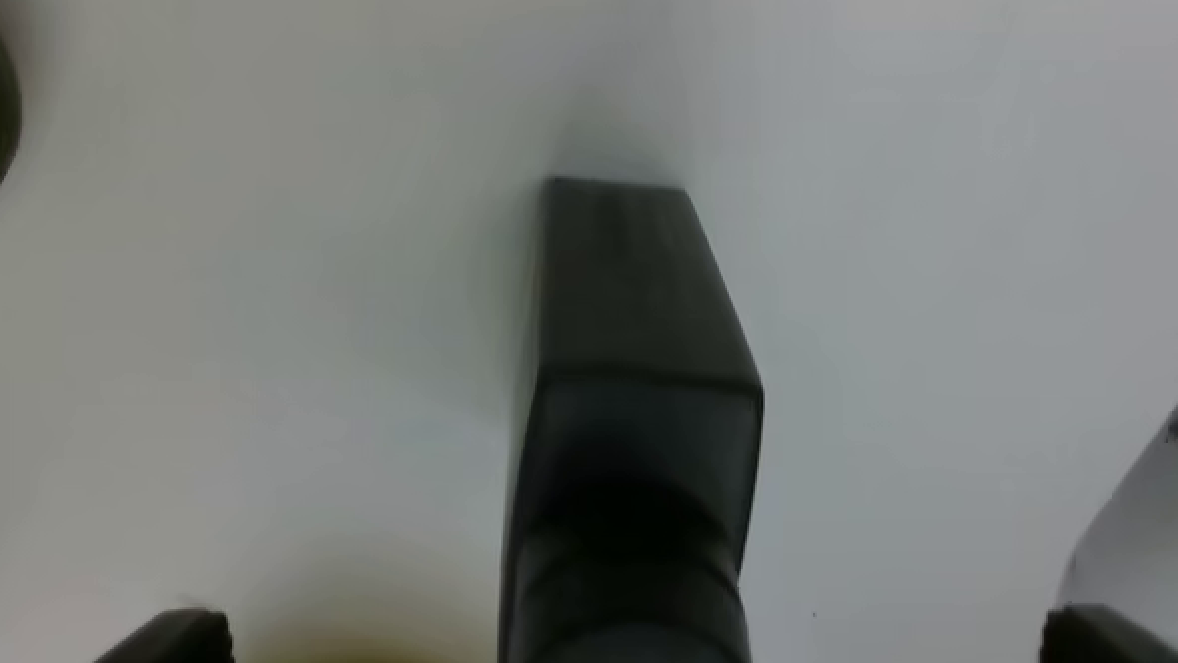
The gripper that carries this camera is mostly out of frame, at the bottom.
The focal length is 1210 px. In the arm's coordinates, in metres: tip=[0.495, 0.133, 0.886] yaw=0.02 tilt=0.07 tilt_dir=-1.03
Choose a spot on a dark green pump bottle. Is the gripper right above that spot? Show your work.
Dark green pump bottle: at (642, 309)
Where the gripper would land: (612, 423)
Gap right in the picture ≈ 0.006 m
Gap up in the picture ≈ 0.005 m
Picture right, in the arm's axes = (cos(yaw), sin(yaw)) = (cos(0.02), sin(0.02)) = (1.000, 0.020)
Picture up, in the arm's axes = (-sin(yaw), cos(yaw)) = (-0.020, 1.000)
Move = gap right * picture right + gap up * picture up = 0.006 * (1.000, 0.020) + 0.005 * (-0.020, 1.000) = (0.006, 0.005) m
Target = tip + move = (0.495, 0.133) + (0.006, 0.005) = (0.501, 0.138) m
Length of the move = sqrt(0.006^2 + 0.005^2) = 0.008 m
Lined up (within 0.02 m)? 0.008 < 0.02, so yes
